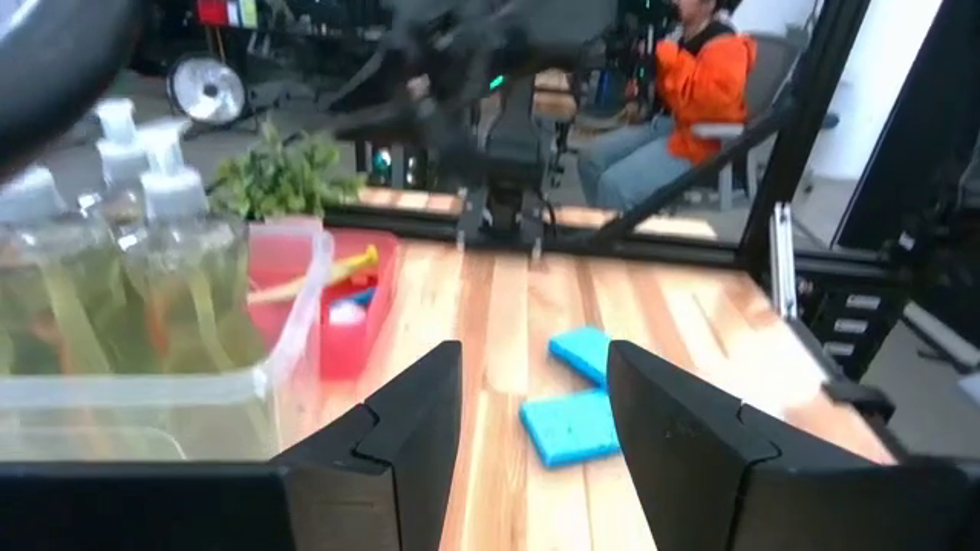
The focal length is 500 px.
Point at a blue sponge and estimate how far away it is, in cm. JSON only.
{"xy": [570, 426], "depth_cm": 41.1}
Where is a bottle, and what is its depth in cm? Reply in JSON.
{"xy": [189, 247], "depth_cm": 24.8}
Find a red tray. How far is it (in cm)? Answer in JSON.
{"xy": [345, 342], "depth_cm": 43.9}
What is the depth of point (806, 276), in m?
0.694
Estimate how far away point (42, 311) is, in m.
0.249
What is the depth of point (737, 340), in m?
0.561
